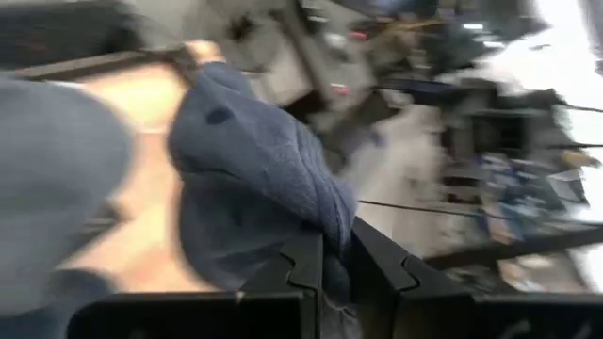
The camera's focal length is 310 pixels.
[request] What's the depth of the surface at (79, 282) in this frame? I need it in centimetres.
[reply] 41.8 centimeters
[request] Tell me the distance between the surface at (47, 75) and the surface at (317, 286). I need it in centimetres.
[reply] 65.0 centimeters
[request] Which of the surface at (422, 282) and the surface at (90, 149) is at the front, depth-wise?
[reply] the surface at (422, 282)
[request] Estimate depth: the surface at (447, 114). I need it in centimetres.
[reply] 38.5 centimeters
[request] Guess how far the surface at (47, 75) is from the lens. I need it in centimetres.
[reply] 50.7 centimeters
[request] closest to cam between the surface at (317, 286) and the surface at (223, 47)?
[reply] the surface at (317, 286)
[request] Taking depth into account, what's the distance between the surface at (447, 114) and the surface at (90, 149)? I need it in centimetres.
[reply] 40.8 centimeters
